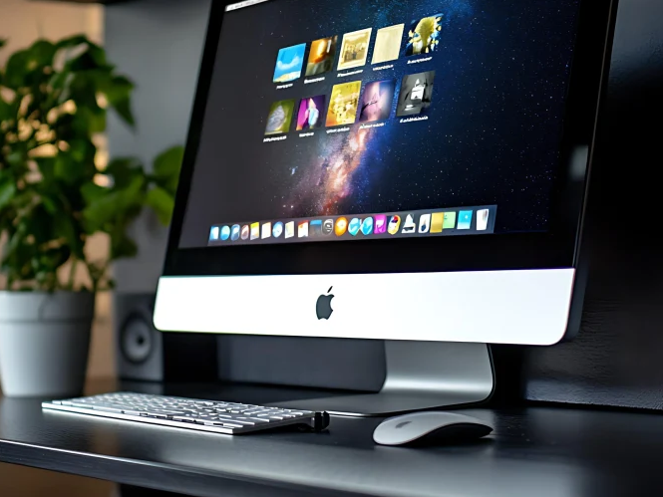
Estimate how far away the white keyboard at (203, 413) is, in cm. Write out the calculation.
Edges: (49, 400), (326, 428)
True span ≈ 27.0 cm
Apparent span = √((326 − 49)² + (428 − 400)²) = 278 px
Focal length ≈ 1010 px
Distance = focal length × true span ÷ apparent span = 1010 × 27.0 ÷ 278 = 98.1 cm
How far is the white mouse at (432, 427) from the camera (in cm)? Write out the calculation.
Edges: (372, 435), (493, 427)
True span ≈ 9.6 cm
Apparent span = √((493 − 372)² + (435 − 427)²) = 121 px
Distance = focal length × true span ÷ apparent span = 1010 × 9.6 ÷ 121 = 80.1 cm
